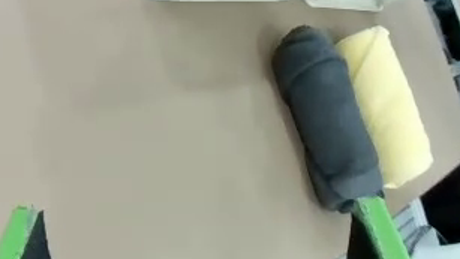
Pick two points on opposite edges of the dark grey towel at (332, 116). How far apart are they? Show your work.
True size ≈ 6.9 cm
Endpoints: (297, 128), (357, 108)
Size in the image = √((357 - 297)² + (128 - 108)²) = 63 px
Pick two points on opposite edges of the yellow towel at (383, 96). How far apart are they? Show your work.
True size ≈ 21.0 cm
Endpoints: (361, 31), (412, 179)
Size in the image = √((412 - 361)² + (179 - 31)²) = 157 px
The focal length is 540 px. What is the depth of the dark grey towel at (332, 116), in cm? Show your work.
Depth = focal length · true size / size in the image = 540 · 6.9 / 63 = 59.1 cm
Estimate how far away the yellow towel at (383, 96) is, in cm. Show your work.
Depth = focal length · true size / size in the image = 540 · 21.0 / 157 = 72.2 cm
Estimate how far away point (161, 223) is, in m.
0.425
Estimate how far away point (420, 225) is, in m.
1.115
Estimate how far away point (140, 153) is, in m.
0.438
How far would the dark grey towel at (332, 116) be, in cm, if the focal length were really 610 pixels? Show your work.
Depth = focal length · true size / size in the image = 610 · 6.9 / 63 = 66.8 cm
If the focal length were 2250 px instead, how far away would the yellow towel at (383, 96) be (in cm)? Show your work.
Depth = focal length · true size / size in the image = 2250 · 21.0 / 157 = 301.0 cm
